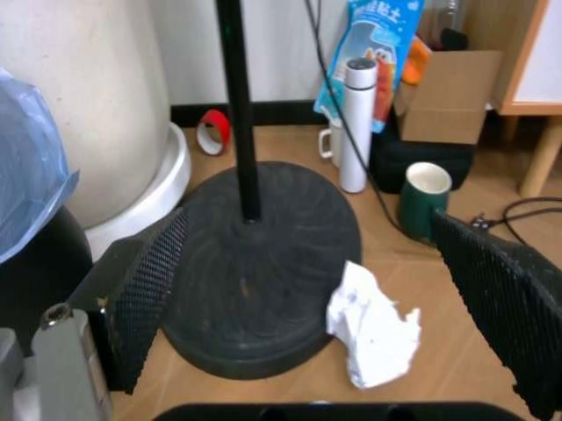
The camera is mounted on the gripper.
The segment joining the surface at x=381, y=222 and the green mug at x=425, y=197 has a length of one hundred eleven millimetres.
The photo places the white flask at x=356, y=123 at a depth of six hundred fourteen millimetres.
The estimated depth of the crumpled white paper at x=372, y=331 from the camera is four hundred two millimetres.
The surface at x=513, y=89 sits five hundred eight millimetres from the camera.
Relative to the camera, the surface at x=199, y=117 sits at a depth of nine hundred eleven millimetres.
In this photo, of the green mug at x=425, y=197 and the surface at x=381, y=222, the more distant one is the surface at x=381, y=222.
